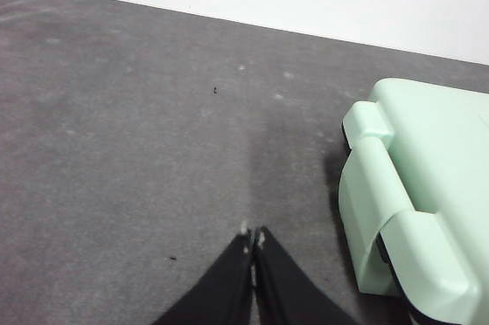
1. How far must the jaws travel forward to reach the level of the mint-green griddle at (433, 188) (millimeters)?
Looks like 93 millimeters.
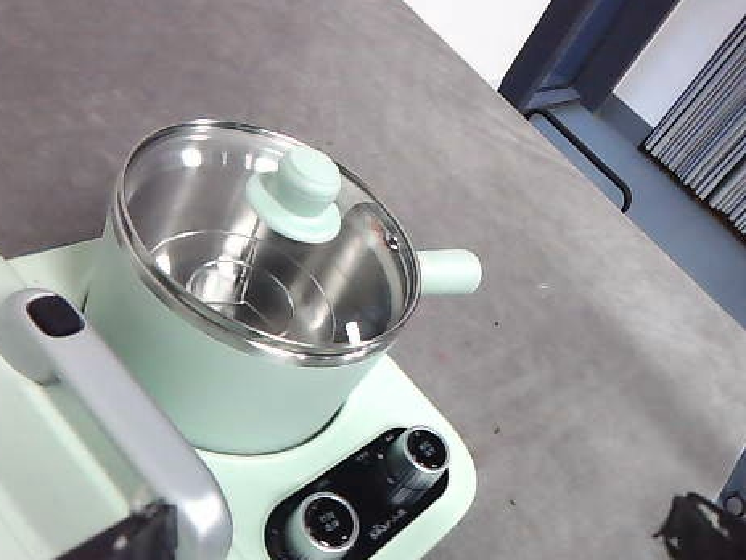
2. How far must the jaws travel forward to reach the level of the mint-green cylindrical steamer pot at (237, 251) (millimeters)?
Looks like 304 millimeters.
